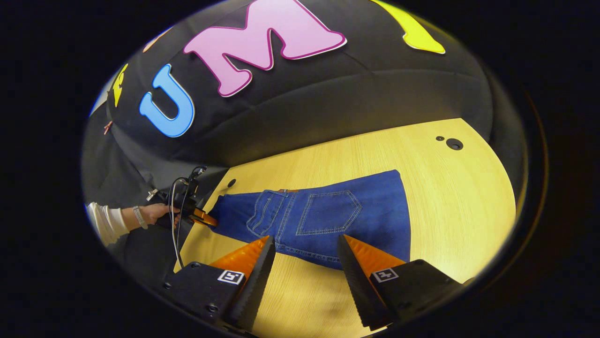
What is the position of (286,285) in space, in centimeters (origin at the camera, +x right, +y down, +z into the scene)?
(-2.9, 24.7, 21.1)

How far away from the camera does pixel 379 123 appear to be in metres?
0.37

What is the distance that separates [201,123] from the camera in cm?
41.3

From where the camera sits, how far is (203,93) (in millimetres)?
312

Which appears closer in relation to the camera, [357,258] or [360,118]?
[357,258]

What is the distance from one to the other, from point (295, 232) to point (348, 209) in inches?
4.59

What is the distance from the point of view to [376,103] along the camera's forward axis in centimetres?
31.1

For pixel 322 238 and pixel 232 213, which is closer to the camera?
pixel 322 238

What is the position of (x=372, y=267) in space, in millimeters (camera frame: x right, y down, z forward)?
(50, 75, 76)

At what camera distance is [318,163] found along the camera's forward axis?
427 mm

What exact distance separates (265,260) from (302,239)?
174mm

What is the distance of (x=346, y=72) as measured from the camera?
0.26m

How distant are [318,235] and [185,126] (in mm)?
592

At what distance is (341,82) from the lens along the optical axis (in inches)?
11.17

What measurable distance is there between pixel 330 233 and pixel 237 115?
428 millimetres

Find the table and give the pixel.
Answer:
(459,197)

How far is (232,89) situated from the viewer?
311 mm
